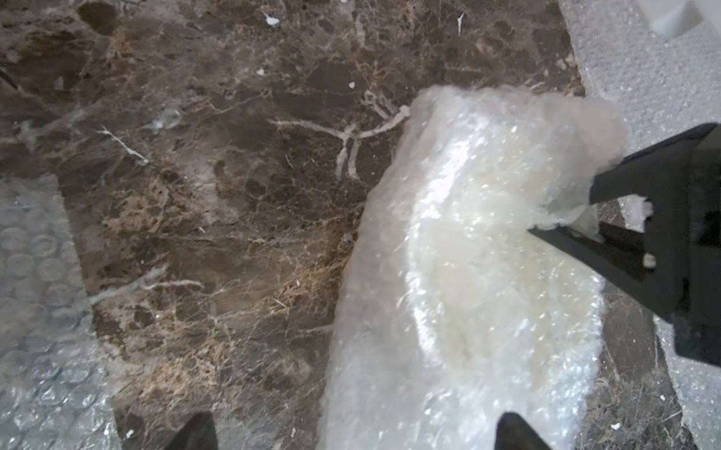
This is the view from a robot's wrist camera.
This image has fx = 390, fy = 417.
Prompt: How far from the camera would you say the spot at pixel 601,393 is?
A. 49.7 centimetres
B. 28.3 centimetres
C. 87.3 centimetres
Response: B

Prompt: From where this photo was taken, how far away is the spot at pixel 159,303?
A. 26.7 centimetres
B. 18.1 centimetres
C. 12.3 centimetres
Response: B

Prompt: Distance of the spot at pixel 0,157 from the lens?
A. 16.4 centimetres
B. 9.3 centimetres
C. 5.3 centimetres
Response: A

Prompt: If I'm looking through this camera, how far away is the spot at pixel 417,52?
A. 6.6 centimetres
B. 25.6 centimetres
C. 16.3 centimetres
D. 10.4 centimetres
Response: B

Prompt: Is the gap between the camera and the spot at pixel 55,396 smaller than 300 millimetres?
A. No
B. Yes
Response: B

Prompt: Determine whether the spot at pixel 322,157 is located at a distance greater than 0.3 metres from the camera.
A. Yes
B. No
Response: B

